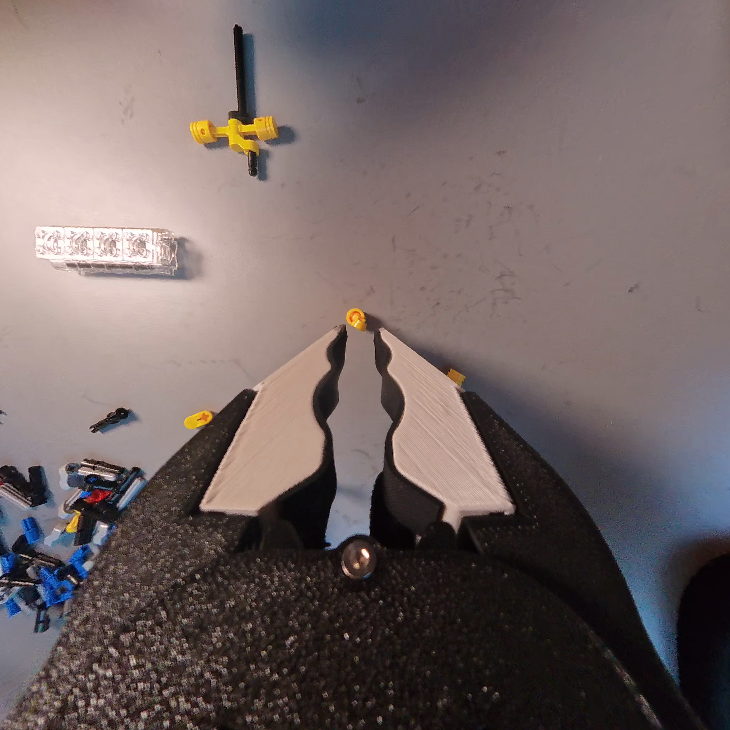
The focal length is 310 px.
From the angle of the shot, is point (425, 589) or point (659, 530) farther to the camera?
point (659, 530)

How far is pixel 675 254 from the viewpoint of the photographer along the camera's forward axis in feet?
0.518

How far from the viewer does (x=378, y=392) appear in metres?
0.175

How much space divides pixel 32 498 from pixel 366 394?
215 mm

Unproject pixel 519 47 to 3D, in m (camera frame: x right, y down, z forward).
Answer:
(0.079, -0.161, 0.156)

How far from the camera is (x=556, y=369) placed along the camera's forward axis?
167 millimetres

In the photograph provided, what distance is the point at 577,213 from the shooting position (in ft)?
0.525

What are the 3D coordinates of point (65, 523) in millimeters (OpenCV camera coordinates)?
(-188, 100, 193)

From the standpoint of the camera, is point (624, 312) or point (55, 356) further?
point (55, 356)

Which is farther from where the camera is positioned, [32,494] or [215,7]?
[32,494]

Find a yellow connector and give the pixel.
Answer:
(198, 419)

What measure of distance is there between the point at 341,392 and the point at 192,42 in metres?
0.208

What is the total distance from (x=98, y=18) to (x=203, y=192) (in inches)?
4.27

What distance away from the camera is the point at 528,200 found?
161 mm

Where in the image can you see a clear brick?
[104,251]

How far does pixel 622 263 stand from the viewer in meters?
0.160

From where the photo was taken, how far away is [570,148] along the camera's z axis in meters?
0.158

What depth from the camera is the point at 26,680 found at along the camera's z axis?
20.4cm

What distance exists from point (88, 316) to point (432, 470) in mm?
220
